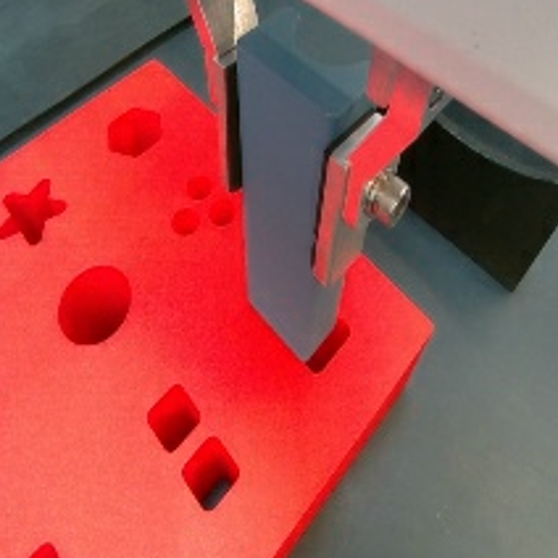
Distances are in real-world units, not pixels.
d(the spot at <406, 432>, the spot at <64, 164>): 22.9 cm.
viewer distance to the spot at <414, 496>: 21.1 cm.
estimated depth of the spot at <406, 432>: 22.6 cm.
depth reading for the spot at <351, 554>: 19.8 cm.
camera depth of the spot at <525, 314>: 26.1 cm.
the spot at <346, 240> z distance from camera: 14.1 cm.
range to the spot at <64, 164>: 24.0 cm.
